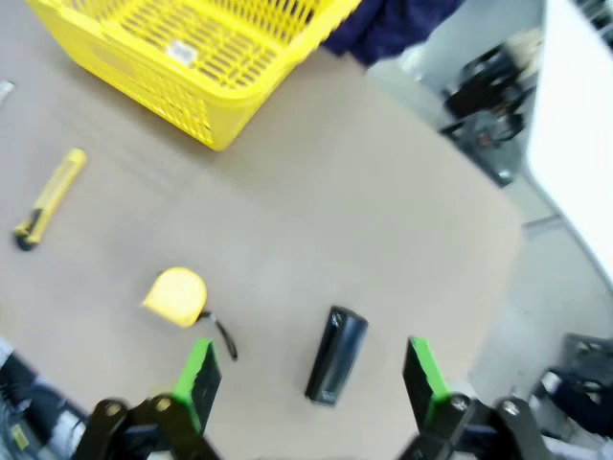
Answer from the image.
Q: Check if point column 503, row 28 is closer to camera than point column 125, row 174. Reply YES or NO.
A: NO
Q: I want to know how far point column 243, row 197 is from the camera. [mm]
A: Roughly 410mm
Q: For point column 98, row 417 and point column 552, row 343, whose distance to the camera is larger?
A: Point column 552, row 343
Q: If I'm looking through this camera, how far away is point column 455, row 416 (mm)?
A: Roughly 83mm
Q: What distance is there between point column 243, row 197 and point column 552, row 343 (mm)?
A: Roughly 2252mm
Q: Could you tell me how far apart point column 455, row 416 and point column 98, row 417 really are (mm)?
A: Roughly 101mm
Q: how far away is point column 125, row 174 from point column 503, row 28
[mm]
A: Roughly 3039mm
